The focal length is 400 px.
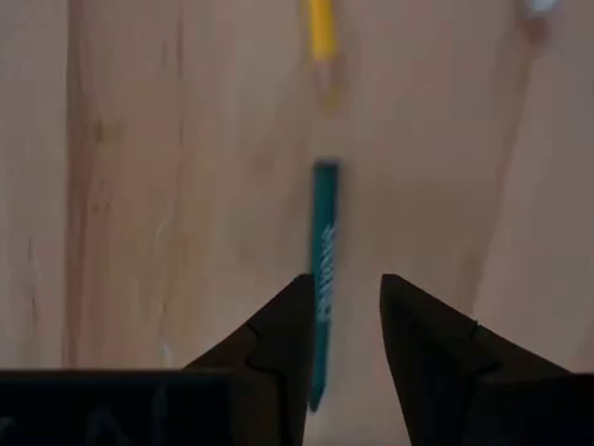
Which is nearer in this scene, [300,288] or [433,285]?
[300,288]

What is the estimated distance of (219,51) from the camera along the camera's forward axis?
118mm

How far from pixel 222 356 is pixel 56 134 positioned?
9.5 centimetres

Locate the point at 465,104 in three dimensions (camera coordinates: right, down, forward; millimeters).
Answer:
(53, -37, 123)

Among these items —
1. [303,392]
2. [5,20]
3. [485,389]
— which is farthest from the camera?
[5,20]

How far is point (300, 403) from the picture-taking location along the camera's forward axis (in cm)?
7.8

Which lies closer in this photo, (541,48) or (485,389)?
(485,389)

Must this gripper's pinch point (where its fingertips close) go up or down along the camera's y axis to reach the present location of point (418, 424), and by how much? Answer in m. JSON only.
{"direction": "down", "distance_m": 0.020}

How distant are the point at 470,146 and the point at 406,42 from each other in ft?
0.12

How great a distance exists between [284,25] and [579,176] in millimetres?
107

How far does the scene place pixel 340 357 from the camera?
139mm

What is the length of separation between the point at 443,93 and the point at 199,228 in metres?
0.09

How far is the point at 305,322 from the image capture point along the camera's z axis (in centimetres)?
7.9

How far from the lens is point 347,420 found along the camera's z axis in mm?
144

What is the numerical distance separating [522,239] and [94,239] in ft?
0.46

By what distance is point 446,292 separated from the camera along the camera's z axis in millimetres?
135

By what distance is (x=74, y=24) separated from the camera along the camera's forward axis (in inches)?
4.55

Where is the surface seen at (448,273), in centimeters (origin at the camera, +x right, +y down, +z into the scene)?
(5.2, 1.7, 13.4)

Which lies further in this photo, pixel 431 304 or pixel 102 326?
pixel 102 326

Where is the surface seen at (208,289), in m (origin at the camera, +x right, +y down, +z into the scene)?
(-0.029, 0.022, 0.133)

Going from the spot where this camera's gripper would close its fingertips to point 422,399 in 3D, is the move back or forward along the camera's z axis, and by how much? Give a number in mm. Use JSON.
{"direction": "back", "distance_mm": 33}

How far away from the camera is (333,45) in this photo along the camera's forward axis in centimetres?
11.8

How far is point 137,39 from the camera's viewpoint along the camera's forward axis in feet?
0.38

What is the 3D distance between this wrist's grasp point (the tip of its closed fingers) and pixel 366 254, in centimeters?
2.6

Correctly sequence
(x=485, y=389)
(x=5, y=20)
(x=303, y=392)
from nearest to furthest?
(x=485, y=389) < (x=303, y=392) < (x=5, y=20)

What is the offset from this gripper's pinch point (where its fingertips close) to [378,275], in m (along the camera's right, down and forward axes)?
(0.012, -0.003, 0.025)

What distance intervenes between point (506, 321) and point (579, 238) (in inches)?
1.50
